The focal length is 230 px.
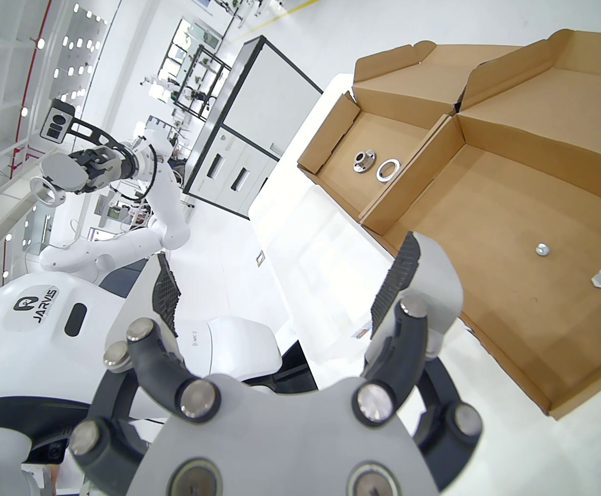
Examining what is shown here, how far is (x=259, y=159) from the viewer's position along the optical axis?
1086 millimetres

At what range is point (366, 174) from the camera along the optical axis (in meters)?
0.524

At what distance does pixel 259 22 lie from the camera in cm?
411.0

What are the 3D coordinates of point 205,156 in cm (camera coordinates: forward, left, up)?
(96.9, 41.8, 39.2)

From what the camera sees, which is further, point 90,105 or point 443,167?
point 90,105

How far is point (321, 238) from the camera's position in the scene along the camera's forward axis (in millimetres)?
575

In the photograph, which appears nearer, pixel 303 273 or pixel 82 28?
pixel 303 273

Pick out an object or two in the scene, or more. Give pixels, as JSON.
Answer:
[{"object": "small flat ring", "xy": [388, 169]}]

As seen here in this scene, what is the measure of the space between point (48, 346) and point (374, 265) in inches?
21.37

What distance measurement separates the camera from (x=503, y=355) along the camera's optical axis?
0.839 ft

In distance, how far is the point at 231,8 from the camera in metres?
4.446

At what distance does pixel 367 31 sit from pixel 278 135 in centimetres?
172.4

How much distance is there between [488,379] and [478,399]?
27 millimetres

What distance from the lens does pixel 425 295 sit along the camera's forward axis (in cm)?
7.8

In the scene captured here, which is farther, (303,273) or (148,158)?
(303,273)

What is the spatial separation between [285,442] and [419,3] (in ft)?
8.185

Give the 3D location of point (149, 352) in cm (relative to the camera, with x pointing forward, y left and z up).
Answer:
(6.5, 4.4, -3.0)

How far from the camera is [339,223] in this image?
535mm
